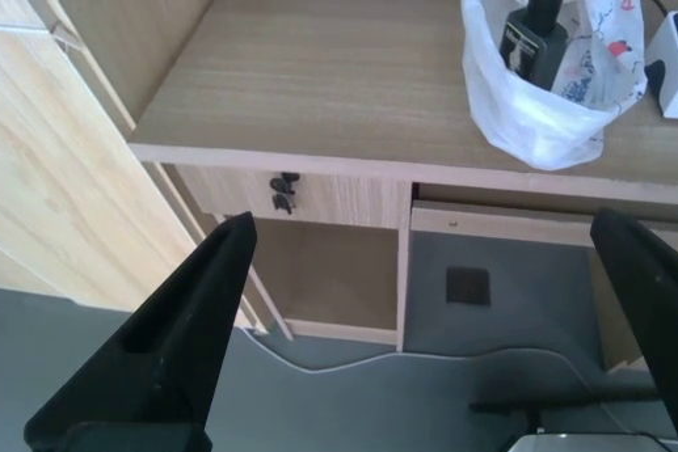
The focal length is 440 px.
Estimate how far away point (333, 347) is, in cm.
109.8
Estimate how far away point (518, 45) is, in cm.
44.5
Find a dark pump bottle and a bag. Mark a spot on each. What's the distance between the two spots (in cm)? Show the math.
Dark pump bottle: pixel (534, 39), depth ≈ 42.8 cm
Bag: pixel (543, 125), depth ≈ 39.9 cm
Offset across the image ≈ 9.2 cm
Depth offset = 42.8 − 39.9 = 2.9 cm
Straight-line distance = √(offset across the image² + depth offset²) = √(9.2² + 2.9²) = 9.6 cm
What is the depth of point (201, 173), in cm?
53.6
